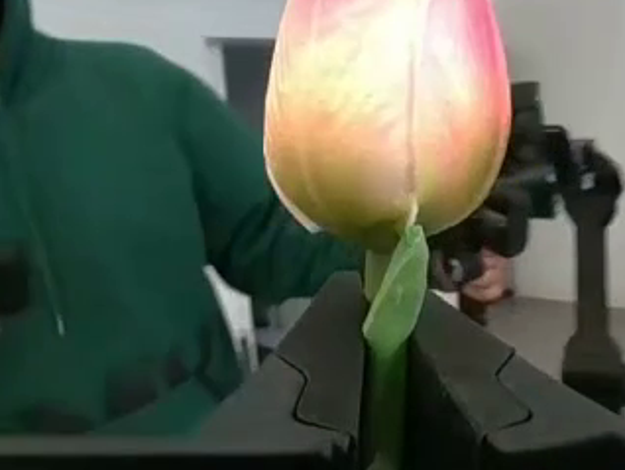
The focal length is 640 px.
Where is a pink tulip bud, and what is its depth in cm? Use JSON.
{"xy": [390, 81], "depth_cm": 7.9}
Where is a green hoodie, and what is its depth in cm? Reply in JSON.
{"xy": [93, 166], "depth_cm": 62.5}
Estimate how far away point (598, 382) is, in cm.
86.7
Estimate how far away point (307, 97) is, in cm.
8.3
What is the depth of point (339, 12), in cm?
8.3
